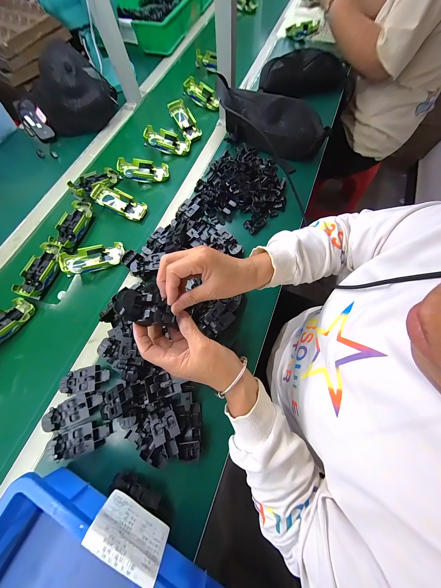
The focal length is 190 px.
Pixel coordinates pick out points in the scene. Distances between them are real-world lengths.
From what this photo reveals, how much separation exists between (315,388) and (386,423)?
0.092m

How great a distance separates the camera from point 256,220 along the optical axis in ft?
1.525

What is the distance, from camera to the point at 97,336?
0.399m

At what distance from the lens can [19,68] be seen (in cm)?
113.7

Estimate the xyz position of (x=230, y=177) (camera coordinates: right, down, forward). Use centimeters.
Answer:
(2.5, -29.4, 47.7)

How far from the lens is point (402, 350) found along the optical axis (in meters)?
0.172

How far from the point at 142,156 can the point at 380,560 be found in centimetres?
113.8

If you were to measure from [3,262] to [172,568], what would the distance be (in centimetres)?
70.0

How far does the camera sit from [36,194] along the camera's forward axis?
23.82 inches

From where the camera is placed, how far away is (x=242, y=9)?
2.879 feet

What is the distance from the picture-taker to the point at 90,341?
39.5 centimetres

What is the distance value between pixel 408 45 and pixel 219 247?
35.60 inches

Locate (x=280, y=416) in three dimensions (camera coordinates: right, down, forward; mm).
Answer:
(82, 168, 259)

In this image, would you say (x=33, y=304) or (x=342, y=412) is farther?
(x=33, y=304)

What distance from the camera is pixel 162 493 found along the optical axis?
29.4 centimetres

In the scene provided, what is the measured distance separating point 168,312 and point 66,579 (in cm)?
42.8

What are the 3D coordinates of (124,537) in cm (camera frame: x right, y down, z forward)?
(-12.5, 31.7, 24.5)

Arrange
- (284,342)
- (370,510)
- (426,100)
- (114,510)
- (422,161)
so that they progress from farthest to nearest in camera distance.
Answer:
1. (422,161)
2. (426,100)
3. (284,342)
4. (114,510)
5. (370,510)

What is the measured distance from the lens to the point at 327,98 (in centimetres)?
64.4

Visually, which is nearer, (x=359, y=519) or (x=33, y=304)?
(x=359, y=519)

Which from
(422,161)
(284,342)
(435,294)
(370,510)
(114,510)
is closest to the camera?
(435,294)

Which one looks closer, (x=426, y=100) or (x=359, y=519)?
(x=359, y=519)

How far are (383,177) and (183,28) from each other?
1.596m
